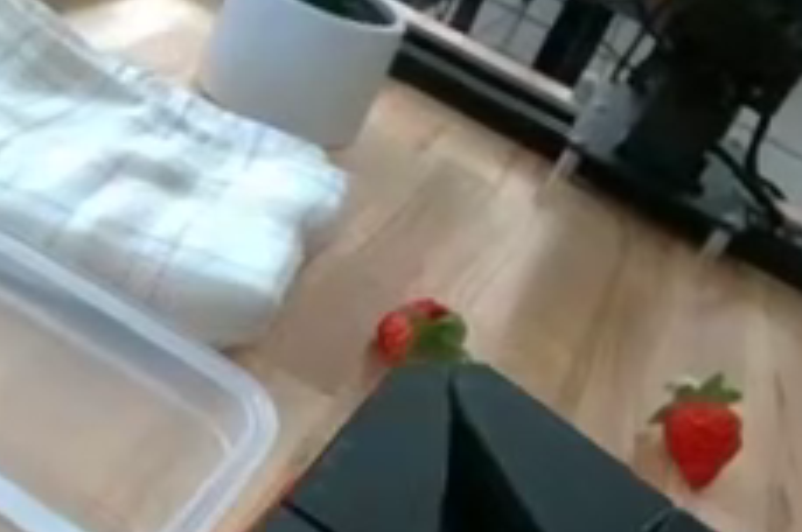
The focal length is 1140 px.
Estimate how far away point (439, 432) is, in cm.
8.8
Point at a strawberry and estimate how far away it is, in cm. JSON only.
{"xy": [695, 421], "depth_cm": 47.6}
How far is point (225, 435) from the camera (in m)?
0.380
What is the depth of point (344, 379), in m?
0.440
